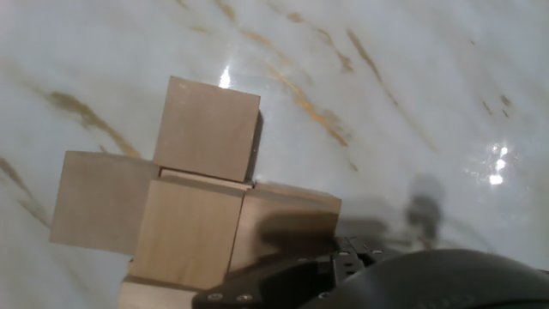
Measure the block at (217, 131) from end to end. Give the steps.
Real size: about 5.9 cm
Opposite edges: (162, 120), (253, 139)
Size in pixels = sqrt((253 - 162)^2 + (139 - 120)^2) = 93 px
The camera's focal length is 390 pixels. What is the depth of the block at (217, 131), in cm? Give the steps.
Depth = focal length * real size / size in pixels = 390 * 5.9 / 93 = 24.7 cm
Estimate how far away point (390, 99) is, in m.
0.316
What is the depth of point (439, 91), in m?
0.319
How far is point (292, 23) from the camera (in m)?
0.311
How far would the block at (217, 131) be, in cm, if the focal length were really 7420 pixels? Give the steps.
Depth = focal length * real size / size in pixels = 7420 * 5.9 / 93 = 470.7 cm
